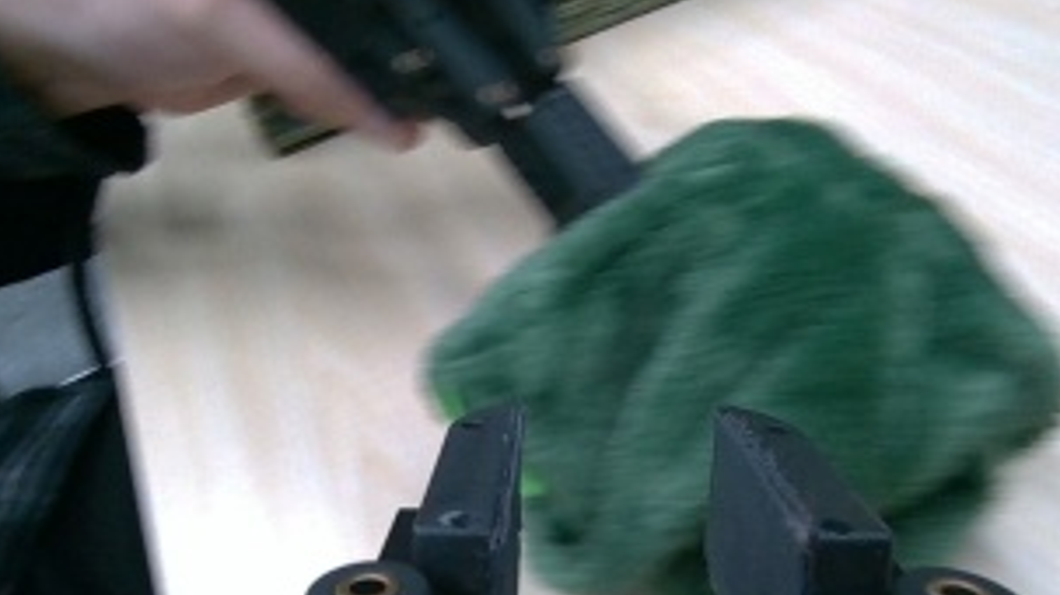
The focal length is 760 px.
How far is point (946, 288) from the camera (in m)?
0.16
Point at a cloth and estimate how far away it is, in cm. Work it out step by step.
Pixel: (778, 288)
Edges: (537, 562), (960, 228)
Size in the image = sqrt((960 - 537)^2 + (562 - 228)^2) = 539 px
Physical size: about 11.9 cm
Distance = focal length * physical size / size in the image = 760 * 11.9 / 539 = 16.8 cm
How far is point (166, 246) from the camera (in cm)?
33.2
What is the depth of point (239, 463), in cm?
24.5
